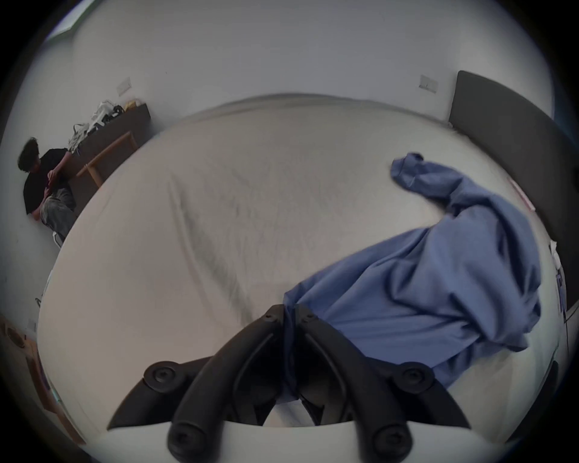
**Give me the direct distance from the spot at pixel 197,140 to the spot at pixel 398,320. [centimetres] Answer in a sentence.**
Measured in 3D, the distance from the spot at pixel 197,140 to the spot at pixel 398,320 is 64.1 centimeters.

**Work out which of the spot at pixel 398,320 and the spot at pixel 197,140 is closer to the camera. Answer in a sentence.**
Of the spot at pixel 398,320 and the spot at pixel 197,140, the shallower in depth is the spot at pixel 398,320.

**Of the two, the spot at pixel 210,244 and the spot at pixel 414,322, which one is farther back? Answer in a sentence.**
Seen from the camera, of the spot at pixel 210,244 and the spot at pixel 414,322 the further one is the spot at pixel 210,244.

**Which is more close to camera, the spot at pixel 154,318 or the spot at pixel 241,90? Answer in a sentence.**
Weighing the spot at pixel 154,318 against the spot at pixel 241,90 for camera distance, the nearer is the spot at pixel 154,318.

